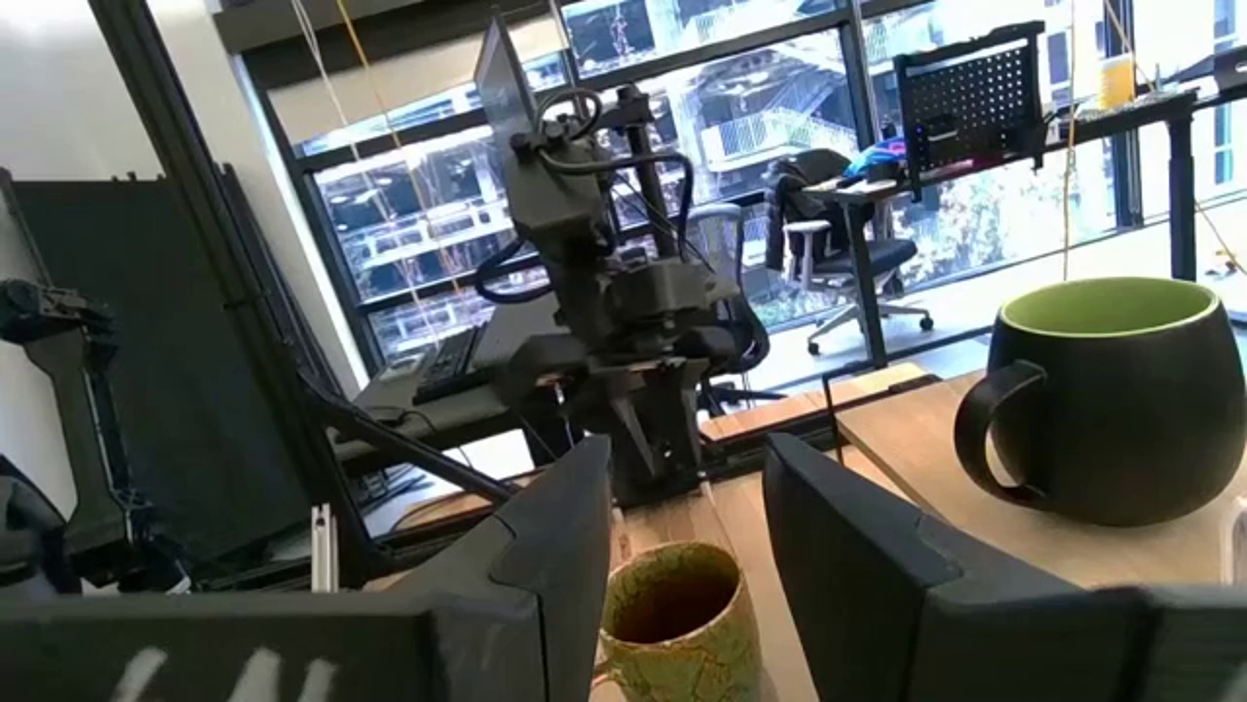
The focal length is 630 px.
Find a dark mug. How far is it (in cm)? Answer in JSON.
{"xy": [1105, 400], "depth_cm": 27.6}
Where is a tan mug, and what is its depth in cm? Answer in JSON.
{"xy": [677, 613], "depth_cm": 45.7}
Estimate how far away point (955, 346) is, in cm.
326.9
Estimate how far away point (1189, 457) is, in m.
0.278
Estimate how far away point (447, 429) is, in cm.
107.7
